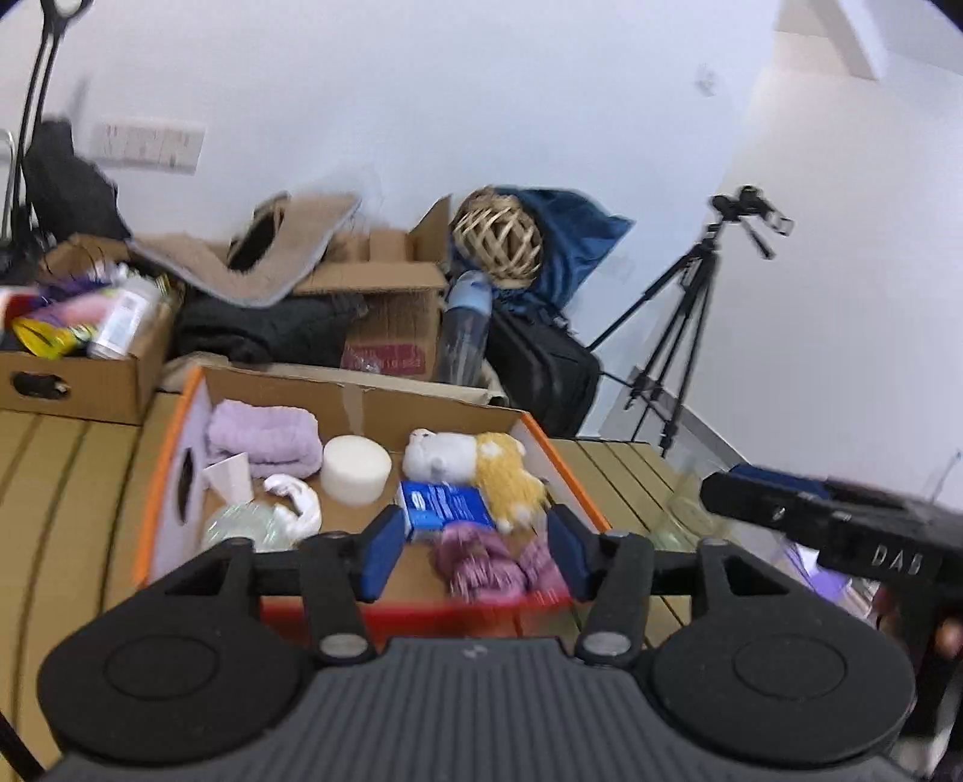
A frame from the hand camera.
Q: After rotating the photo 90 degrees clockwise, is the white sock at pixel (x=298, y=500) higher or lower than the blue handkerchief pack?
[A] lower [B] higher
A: B
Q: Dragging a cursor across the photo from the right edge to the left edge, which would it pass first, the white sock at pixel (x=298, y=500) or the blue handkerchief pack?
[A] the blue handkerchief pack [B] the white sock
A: A
